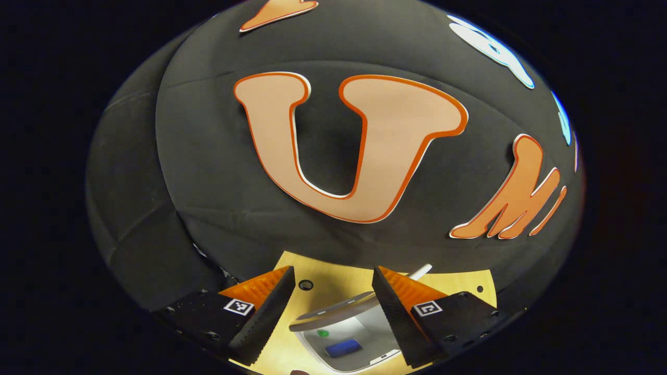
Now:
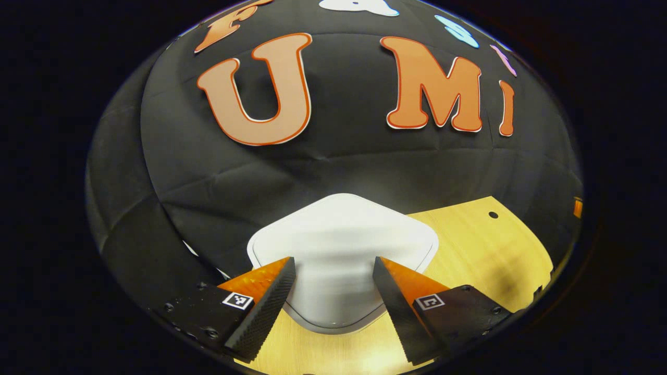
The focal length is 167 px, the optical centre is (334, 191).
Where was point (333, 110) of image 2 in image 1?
[410, 209]
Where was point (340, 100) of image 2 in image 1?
[423, 202]
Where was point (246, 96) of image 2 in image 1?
[307, 147]
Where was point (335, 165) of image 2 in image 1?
[379, 246]
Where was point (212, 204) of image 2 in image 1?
[236, 229]
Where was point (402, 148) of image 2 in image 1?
[444, 246]
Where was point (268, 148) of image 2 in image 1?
[318, 214]
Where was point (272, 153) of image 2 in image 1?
[320, 219]
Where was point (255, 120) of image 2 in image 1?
[313, 186]
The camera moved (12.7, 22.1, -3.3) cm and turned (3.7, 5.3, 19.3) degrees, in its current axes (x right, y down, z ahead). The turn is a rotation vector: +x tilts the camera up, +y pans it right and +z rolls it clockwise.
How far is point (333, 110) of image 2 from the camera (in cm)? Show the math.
Match in image 1: (410, 209)
Lens distortion: too large to triangulate
Estimated depth ~ 33.5 cm
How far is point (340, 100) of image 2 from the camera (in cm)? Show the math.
Match in image 1: (423, 202)
Lens distortion: too large to triangulate
Estimated depth ~ 32.1 cm
